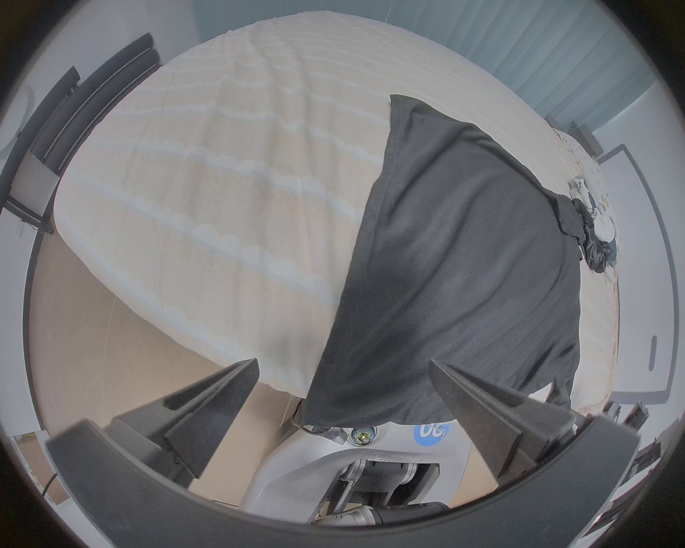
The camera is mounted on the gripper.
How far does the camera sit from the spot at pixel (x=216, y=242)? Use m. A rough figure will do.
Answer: 0.13 metres.
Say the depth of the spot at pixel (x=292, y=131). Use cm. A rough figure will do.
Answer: 17 centimetres.
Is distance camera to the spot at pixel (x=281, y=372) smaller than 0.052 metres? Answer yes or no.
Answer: No.
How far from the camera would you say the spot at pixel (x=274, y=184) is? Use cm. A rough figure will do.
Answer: 15 centimetres.
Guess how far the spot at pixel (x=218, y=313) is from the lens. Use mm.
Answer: 127 millimetres.
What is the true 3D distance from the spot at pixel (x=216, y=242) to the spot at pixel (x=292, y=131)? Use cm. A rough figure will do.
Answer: 14 centimetres.
